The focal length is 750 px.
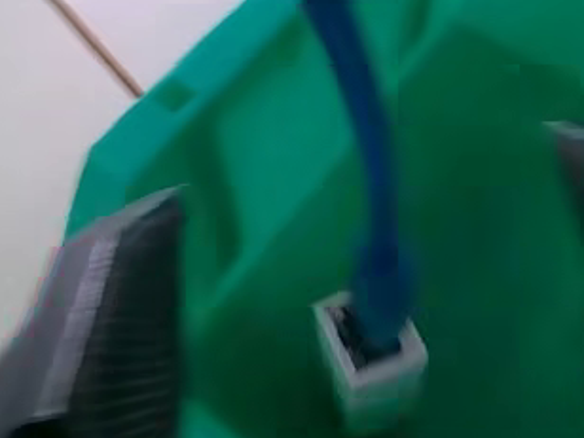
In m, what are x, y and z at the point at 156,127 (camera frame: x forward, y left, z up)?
(0.133, 0.024, 0.016)

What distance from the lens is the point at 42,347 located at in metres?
0.07

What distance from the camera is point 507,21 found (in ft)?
0.71

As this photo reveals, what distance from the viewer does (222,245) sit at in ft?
0.58

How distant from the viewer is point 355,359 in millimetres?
145

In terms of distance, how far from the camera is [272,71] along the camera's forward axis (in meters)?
0.15

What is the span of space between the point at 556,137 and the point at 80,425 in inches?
2.76

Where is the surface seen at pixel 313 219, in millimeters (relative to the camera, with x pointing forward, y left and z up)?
(193, -6, 0)

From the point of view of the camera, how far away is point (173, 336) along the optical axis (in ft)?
0.28

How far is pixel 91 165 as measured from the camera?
5.12 inches

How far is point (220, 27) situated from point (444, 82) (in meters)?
0.09

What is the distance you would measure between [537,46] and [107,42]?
0.427 feet

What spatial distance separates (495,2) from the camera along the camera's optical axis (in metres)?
0.21

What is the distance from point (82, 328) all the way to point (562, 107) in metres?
0.18

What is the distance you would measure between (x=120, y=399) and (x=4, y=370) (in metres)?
0.01

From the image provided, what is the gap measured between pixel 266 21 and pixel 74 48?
4.16 inches

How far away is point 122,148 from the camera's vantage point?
0.13 meters

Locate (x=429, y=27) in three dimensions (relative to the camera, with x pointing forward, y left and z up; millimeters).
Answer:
(216, -40, 56)
